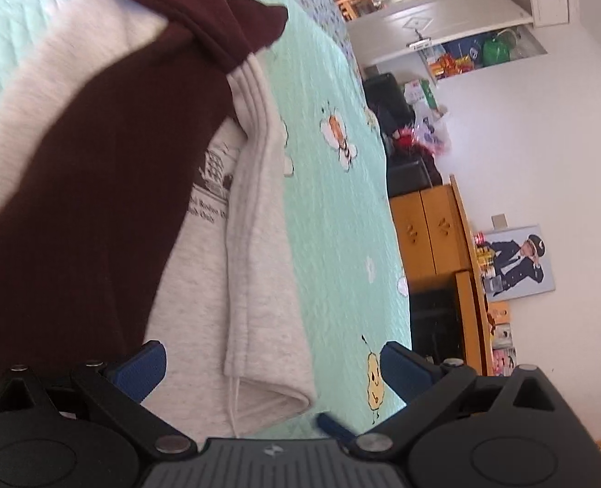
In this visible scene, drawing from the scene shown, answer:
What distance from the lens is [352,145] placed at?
711mm

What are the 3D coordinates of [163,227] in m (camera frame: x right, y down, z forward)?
(-0.079, -0.010, 0.188)

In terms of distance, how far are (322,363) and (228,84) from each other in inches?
11.71

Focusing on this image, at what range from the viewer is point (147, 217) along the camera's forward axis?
178 mm

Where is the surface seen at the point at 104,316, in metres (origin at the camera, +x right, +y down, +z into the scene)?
(-0.091, 0.033, 0.139)

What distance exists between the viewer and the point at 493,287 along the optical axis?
1573 mm

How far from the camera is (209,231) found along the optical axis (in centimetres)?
24.2

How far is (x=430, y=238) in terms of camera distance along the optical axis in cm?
139.0

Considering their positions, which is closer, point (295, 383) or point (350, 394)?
point (295, 383)

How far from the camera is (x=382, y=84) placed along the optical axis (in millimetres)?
1662

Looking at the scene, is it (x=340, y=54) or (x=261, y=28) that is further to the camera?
(x=340, y=54)

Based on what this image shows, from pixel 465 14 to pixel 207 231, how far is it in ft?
9.681

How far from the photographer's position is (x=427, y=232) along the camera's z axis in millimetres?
1407

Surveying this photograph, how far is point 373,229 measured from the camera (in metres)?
0.676

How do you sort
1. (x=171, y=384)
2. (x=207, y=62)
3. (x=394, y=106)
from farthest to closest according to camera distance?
1. (x=394, y=106)
2. (x=207, y=62)
3. (x=171, y=384)

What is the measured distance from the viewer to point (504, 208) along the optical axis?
5.639ft

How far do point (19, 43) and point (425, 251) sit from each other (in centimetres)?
144.4

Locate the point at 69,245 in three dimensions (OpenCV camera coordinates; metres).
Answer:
(-0.104, 0.000, 0.130)

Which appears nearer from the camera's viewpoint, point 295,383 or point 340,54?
point 295,383

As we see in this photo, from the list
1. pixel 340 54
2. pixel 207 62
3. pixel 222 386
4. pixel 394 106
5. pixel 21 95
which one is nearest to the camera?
pixel 21 95

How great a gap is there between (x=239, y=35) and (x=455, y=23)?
8.834 feet

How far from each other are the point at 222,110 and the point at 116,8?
5.09 inches

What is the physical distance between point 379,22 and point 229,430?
3.229 m
